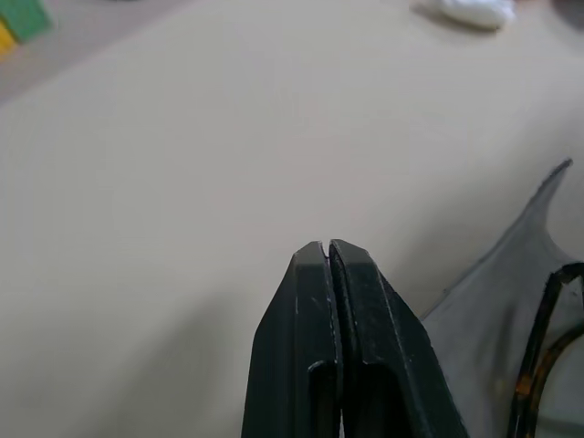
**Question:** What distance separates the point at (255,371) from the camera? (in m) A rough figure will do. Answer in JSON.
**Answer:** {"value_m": 0.06}

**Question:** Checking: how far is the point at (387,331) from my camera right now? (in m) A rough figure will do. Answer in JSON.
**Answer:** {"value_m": 0.06}

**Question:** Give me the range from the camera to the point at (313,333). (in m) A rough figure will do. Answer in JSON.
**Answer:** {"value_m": 0.06}

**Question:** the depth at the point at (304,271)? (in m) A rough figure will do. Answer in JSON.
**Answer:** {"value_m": 0.08}

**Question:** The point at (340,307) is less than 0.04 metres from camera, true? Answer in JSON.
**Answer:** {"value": false}

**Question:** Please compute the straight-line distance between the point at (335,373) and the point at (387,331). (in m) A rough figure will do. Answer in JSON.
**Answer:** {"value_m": 0.01}

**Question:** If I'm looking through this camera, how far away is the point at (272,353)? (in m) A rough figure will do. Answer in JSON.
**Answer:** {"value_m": 0.06}

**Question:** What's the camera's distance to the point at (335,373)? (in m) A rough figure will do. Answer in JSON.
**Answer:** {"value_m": 0.06}

